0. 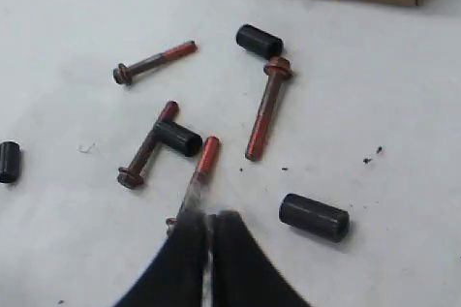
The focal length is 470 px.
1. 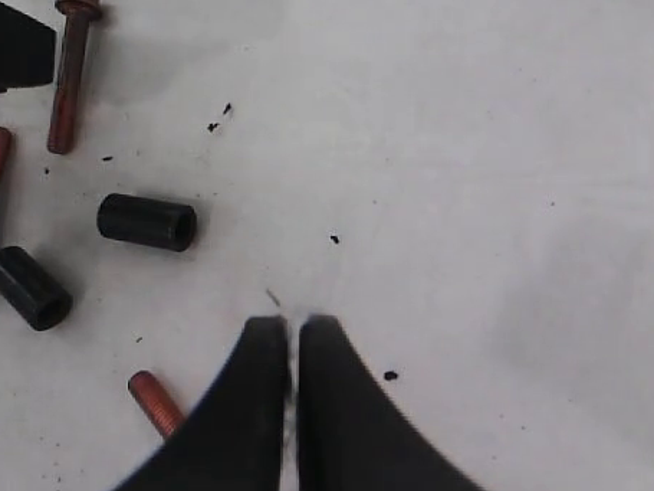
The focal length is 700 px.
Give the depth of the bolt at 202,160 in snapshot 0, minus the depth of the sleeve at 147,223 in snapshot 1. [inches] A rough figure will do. 2
